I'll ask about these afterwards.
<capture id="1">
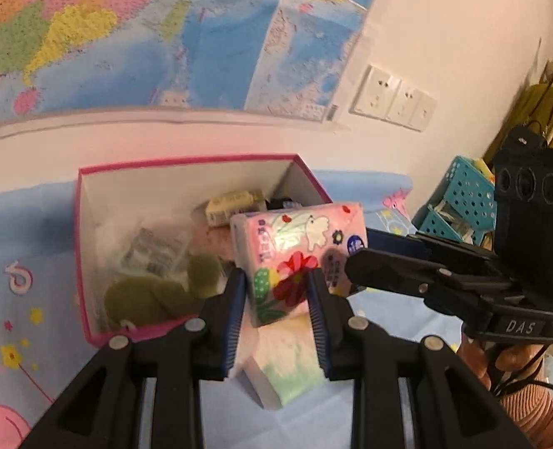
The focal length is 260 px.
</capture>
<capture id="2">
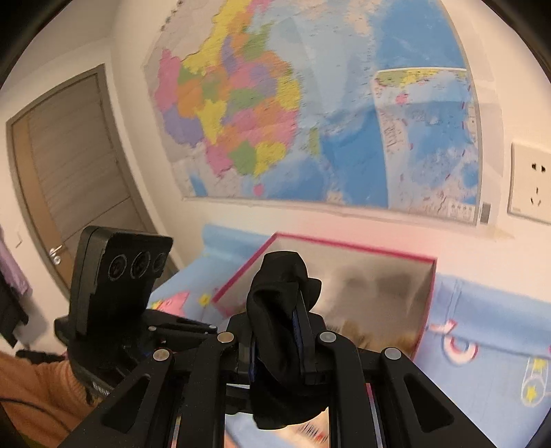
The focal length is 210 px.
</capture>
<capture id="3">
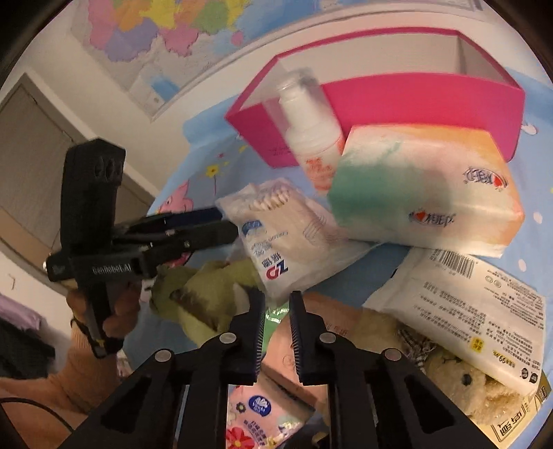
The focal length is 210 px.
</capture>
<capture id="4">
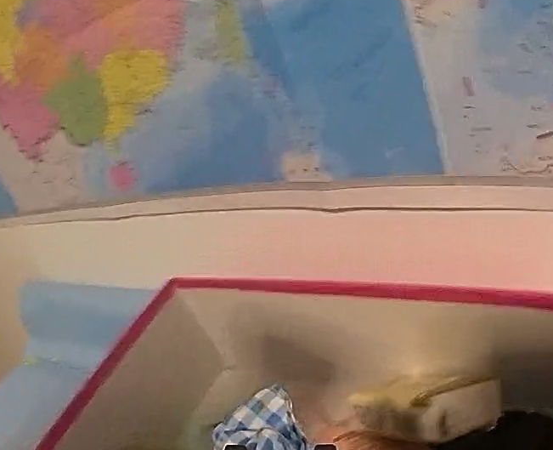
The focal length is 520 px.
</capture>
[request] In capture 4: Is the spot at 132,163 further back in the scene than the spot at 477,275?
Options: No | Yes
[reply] Yes
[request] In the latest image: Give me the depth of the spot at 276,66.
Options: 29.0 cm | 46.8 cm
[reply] 29.0 cm
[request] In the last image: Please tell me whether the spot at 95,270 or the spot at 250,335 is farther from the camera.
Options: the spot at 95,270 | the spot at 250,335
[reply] the spot at 95,270
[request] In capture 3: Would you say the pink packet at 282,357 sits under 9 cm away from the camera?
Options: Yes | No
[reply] No
